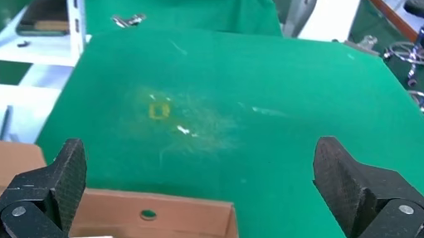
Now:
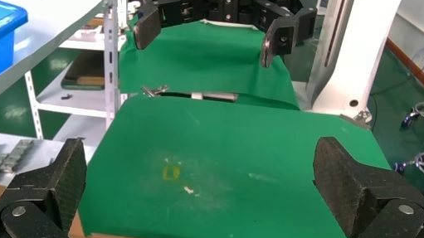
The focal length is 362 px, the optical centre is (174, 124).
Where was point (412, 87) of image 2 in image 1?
[384, 29]
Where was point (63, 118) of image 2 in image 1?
[22, 67]
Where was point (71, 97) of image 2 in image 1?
[29, 44]
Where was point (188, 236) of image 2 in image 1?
[190, 185]
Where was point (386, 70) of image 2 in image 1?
[358, 12]
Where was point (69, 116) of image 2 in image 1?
[29, 66]
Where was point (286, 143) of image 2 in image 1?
[290, 73]
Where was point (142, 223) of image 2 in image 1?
[130, 172]
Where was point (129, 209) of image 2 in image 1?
[112, 156]
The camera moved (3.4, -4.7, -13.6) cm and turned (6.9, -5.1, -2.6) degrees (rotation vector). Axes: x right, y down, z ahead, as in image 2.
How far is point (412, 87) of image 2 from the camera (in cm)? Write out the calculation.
In image 1: (384, 29)
Lens distortion: small
Without the rotation = (384, 29) rotated by (-6.9, 5.1, 2.6) degrees = (427, 81)
Shift in x = 427 − 412 = 15 px
Pixels from centre = 427 − 174 = 253 px
Depth = (focal length × move right − pixels from centre × move ahead) ÷ shift = (362 × 3.4 − 253 × (-13.6)) ÷ 15 = (1230.8 − (-3440.8)) ÷ 15 = 4671.6 ÷ 15 = 311.4 cm
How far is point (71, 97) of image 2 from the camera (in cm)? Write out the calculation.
In image 1: (29, 44)
Lens distortion: small
Without the rotation = (29, 44) rotated by (-6.9, 5.1, 2.6) degrees = (70, 85)
Shift in y = 85 − 97 = -12 px
Pixels from centre = 85 − 124 = -39 px
Depth = (focal length × move down − pixels from centre × move ahead) ÷ shift = (362 × (-4.7) − (-39) × (-13.6)) ÷ (-12) = (-1701.4 − 530.4) ÷ (-12) = -2231.8 ÷ (-12) = 186.0 cm
